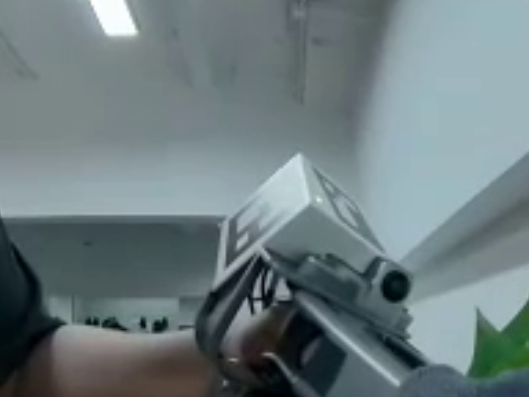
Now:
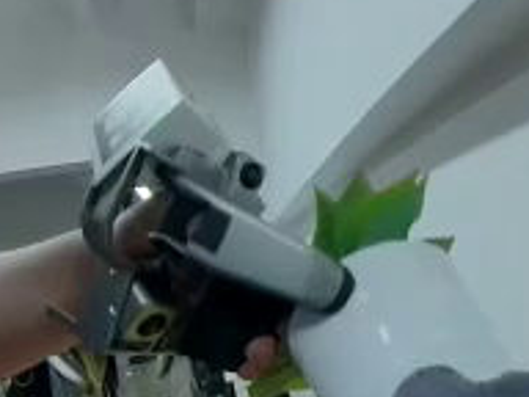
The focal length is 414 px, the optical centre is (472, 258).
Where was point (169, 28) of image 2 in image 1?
[280, 103]
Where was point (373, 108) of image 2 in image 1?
[468, 206]
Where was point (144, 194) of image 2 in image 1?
moved
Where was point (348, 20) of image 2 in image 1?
[447, 118]
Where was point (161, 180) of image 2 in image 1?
moved
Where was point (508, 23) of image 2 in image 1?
out of view
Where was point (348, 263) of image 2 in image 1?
out of view
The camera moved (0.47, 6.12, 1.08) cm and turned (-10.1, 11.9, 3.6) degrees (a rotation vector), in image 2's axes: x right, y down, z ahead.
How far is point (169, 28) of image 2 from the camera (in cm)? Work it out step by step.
Same point in image 1: (280, 103)
Lens distortion: too large to triangulate
Depth ≈ 238.2 cm
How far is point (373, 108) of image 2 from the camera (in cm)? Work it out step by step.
Same point in image 1: (468, 206)
Lens distortion: too large to triangulate
Depth ≈ 95.0 cm
